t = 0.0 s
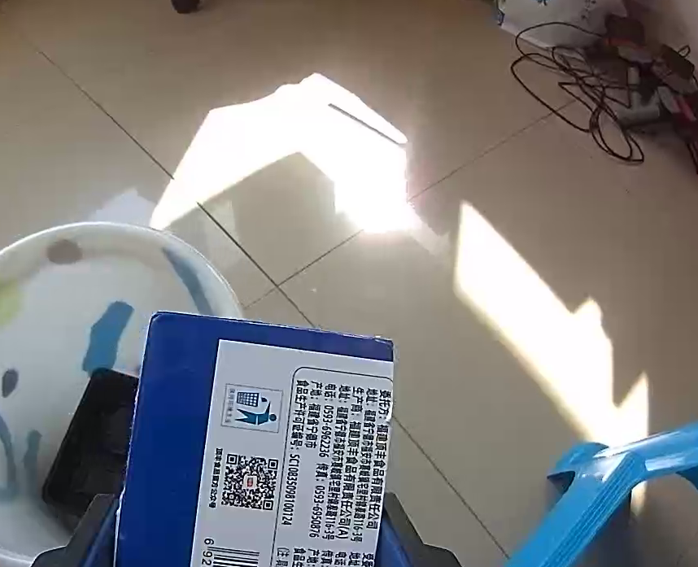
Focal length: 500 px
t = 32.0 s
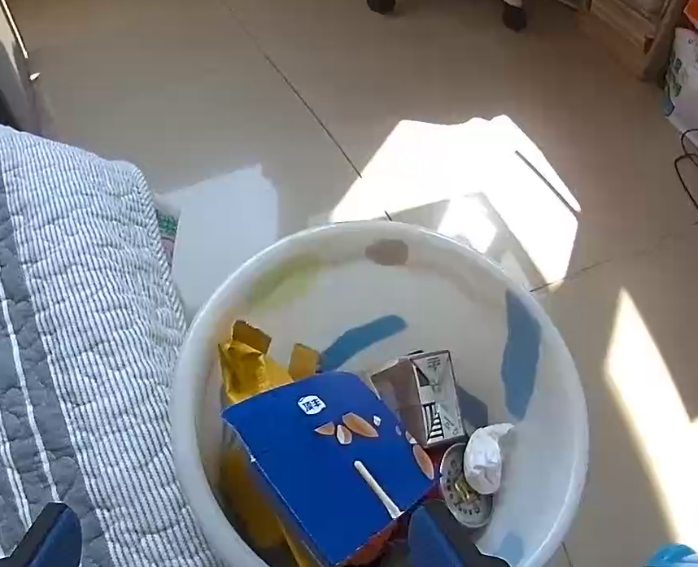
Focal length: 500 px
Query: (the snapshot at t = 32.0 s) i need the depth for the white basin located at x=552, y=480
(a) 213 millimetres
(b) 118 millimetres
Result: (a)
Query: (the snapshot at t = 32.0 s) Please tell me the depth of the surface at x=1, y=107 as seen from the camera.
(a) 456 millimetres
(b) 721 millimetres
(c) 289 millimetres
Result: (a)
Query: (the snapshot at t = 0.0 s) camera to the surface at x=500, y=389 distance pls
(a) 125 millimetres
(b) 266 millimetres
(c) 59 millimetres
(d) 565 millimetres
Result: (d)
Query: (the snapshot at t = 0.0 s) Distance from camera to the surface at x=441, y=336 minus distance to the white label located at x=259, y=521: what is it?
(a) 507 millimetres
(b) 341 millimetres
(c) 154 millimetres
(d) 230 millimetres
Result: (a)
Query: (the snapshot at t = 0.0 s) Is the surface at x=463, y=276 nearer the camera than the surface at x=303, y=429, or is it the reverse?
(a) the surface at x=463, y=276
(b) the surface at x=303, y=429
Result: (b)
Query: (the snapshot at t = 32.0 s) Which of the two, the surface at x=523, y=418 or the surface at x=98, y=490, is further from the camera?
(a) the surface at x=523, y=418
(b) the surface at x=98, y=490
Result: (a)
